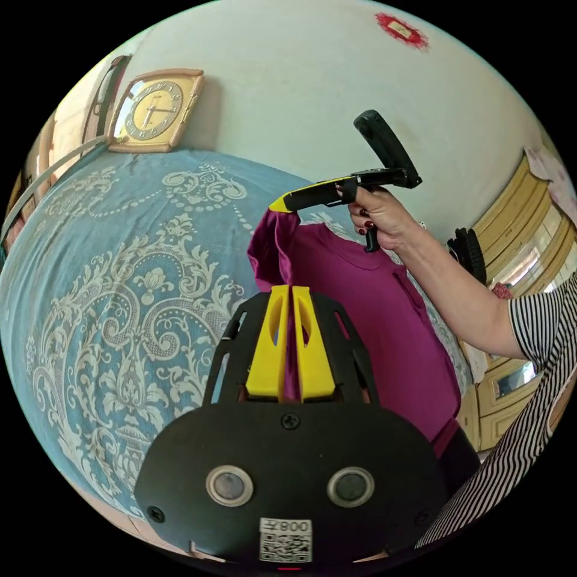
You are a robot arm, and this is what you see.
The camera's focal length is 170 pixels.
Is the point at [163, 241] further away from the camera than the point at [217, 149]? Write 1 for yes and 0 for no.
0
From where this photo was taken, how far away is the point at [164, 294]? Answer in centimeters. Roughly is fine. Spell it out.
eighteen centimetres
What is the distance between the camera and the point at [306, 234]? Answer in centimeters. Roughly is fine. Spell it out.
thirty-seven centimetres
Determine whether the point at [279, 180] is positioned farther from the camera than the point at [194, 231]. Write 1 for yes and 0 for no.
1
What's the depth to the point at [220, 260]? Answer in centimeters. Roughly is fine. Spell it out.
twenty-four centimetres
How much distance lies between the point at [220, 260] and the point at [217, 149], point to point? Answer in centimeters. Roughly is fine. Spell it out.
sixty centimetres
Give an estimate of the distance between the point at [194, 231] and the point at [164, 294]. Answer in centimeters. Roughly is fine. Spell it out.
thirteen centimetres
